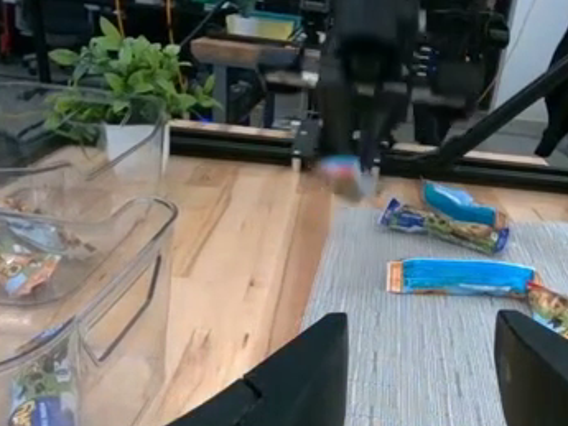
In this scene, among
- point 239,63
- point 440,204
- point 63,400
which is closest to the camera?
point 63,400

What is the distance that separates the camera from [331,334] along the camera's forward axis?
0.091m

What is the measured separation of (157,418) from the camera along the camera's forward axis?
31.1cm

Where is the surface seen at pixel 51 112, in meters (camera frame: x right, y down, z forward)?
(-0.252, -0.110, 0.652)

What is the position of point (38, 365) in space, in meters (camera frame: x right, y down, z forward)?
(-0.090, 0.057, 0.213)

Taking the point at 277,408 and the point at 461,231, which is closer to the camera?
the point at 277,408

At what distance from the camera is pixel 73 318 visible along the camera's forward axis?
0.224 m

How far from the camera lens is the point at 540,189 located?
73.4 centimetres

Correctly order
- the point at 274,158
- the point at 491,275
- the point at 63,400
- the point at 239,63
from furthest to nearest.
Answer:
the point at 239,63, the point at 274,158, the point at 491,275, the point at 63,400

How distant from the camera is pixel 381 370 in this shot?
35.2cm

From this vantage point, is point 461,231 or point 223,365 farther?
point 461,231

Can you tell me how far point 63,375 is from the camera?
0.223 metres

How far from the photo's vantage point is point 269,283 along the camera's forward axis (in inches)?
18.18

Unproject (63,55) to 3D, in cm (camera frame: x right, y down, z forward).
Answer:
(-23.0, -16.8, 62.8)

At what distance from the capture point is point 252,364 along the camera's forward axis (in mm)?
359

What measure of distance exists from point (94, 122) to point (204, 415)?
2.016 feet

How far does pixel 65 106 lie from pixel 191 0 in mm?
4308

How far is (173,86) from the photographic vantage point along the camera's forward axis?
62.3cm

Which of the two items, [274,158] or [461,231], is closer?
[461,231]

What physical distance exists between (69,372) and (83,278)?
0.793 feet

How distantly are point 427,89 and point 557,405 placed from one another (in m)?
0.405

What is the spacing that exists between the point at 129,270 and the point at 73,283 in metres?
0.198

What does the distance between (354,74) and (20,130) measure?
1.446 ft
